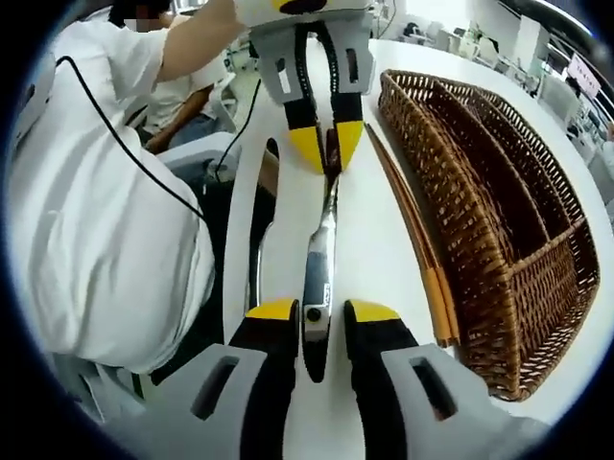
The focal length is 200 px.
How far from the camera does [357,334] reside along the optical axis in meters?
0.072

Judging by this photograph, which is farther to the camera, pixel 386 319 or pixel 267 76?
pixel 267 76

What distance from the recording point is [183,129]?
619 mm

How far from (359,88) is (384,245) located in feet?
0.370

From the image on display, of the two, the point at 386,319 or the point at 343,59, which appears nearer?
the point at 386,319

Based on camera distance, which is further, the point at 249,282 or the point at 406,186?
the point at 406,186

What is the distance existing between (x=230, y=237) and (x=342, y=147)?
11.1cm

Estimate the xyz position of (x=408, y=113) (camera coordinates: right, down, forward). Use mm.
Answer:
(83, -93, 156)

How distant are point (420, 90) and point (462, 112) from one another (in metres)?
0.078

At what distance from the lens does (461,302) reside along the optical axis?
0.105m

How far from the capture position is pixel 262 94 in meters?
0.268

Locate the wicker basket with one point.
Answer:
(499, 220)

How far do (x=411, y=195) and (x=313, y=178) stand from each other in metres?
0.084

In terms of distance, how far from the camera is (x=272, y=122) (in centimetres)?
22.3

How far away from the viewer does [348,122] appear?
134mm

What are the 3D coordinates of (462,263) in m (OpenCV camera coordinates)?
(0.099, 0.032, 0.110)

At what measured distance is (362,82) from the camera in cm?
11.5

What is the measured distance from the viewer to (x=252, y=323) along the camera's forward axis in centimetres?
8.2
